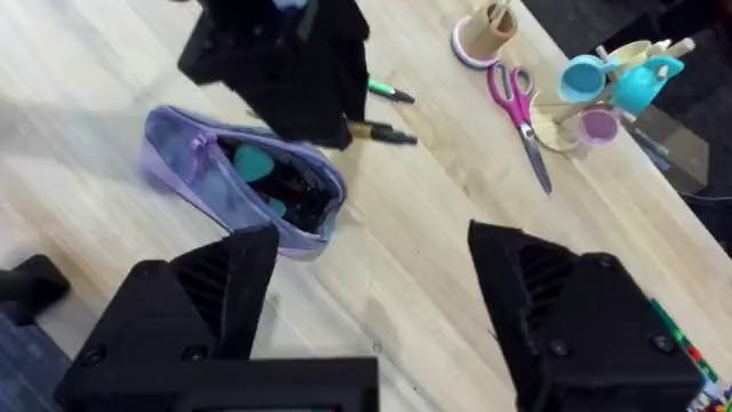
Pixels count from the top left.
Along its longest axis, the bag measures 8.3 in.
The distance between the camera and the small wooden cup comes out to 22.5 in.
